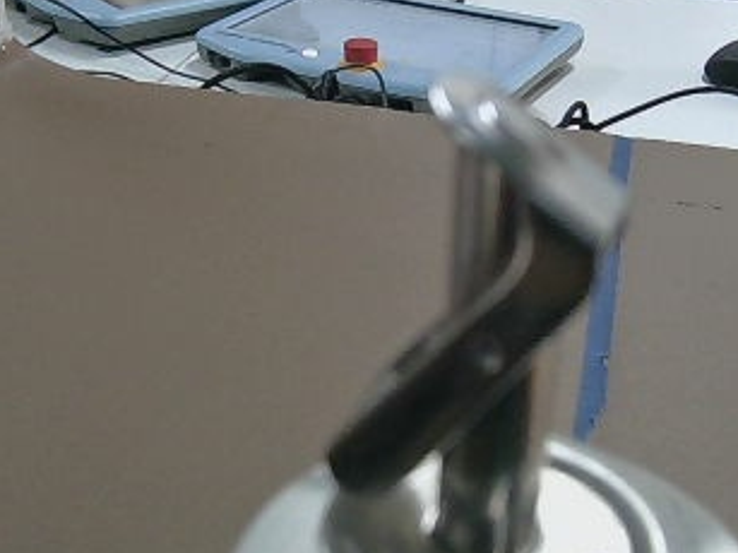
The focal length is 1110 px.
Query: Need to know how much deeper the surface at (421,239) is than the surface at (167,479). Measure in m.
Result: ~0.148 m
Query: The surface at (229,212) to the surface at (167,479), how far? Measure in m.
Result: ~0.189 m
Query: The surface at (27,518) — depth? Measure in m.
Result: ~0.344 m
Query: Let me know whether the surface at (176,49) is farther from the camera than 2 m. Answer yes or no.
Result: no
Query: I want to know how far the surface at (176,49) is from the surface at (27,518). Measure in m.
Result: ~0.735 m
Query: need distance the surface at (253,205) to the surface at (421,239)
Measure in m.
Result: ~0.085 m
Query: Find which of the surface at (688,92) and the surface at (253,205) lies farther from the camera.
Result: the surface at (688,92)
